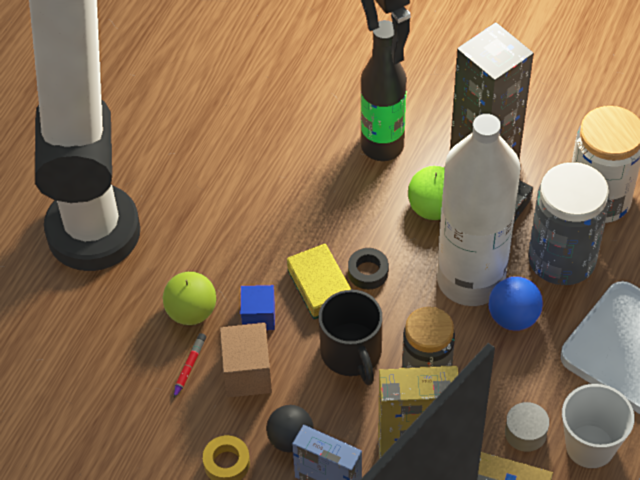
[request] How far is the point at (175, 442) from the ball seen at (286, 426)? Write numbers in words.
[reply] Fifteen centimetres.
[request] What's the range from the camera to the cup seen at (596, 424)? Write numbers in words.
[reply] One hundred ninety centimetres.
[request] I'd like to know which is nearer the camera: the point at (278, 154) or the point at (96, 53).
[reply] The point at (96, 53).
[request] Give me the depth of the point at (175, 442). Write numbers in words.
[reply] One hundred ninety-one centimetres.
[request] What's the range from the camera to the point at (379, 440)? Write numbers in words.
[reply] One hundred eighty-six centimetres.
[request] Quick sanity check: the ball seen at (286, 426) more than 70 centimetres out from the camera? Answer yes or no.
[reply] Yes.
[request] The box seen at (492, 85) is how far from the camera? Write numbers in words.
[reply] One hundred ninety-five centimetres.
